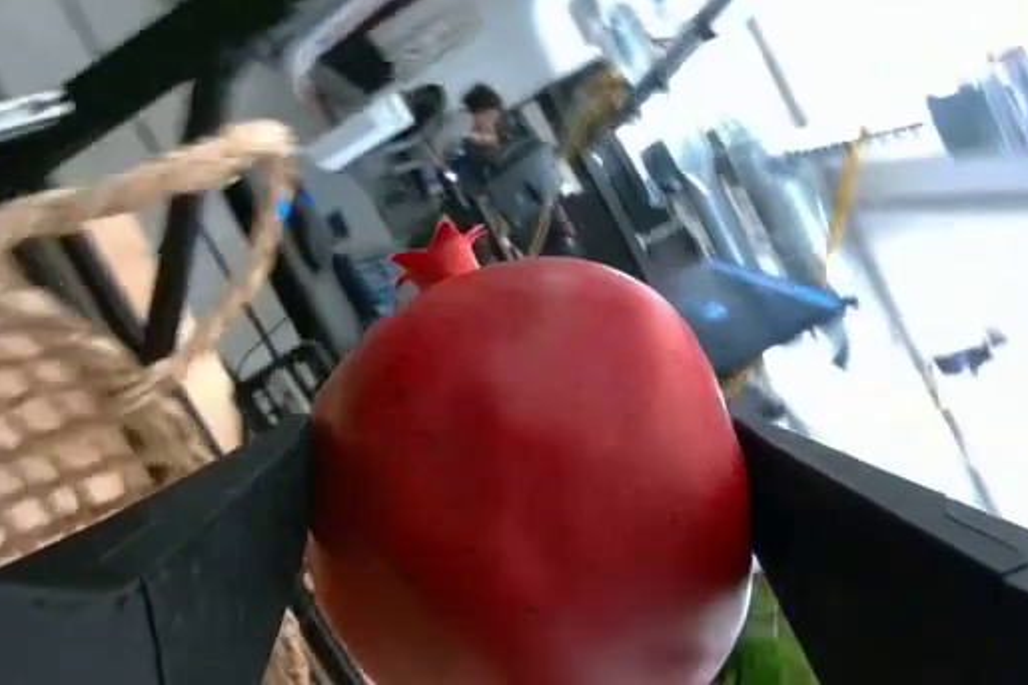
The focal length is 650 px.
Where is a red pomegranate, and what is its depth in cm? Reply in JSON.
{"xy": [525, 466], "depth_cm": 8.4}
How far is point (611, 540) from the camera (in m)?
0.083
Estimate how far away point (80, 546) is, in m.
0.063
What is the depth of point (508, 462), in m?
0.085
